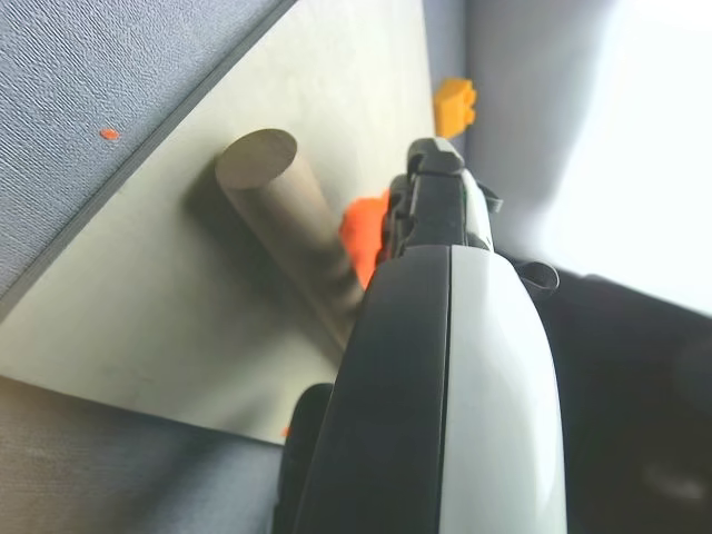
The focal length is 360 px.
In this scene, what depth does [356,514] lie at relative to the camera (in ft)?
0.160

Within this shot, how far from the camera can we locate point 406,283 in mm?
72

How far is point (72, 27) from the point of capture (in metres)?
0.074

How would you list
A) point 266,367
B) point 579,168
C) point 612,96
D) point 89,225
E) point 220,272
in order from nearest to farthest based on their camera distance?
point 89,225 → point 220,272 → point 266,367 → point 612,96 → point 579,168

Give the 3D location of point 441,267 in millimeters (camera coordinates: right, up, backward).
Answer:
(11, 3, -73)

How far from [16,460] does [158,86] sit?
106 millimetres

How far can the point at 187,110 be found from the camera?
9.9cm

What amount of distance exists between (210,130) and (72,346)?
7.0 centimetres

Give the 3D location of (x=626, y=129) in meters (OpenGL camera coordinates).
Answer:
(0.202, 0.126, -0.294)

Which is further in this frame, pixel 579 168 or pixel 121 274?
pixel 579 168

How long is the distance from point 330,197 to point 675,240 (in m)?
0.390

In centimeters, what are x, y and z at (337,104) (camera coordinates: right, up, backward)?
(-2.0, 7.6, -15.4)

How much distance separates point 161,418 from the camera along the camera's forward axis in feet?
0.425

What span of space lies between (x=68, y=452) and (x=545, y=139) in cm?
37.7

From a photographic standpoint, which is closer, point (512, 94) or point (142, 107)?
point (142, 107)

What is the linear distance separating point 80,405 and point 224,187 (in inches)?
3.06

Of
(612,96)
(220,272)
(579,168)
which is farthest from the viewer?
(579,168)

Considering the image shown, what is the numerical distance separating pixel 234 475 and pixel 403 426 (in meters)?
0.169

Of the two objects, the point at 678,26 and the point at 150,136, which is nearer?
the point at 150,136

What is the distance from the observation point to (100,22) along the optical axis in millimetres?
79

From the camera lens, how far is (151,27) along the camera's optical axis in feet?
0.289

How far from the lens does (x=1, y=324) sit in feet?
0.246

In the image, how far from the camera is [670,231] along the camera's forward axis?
0.366 m
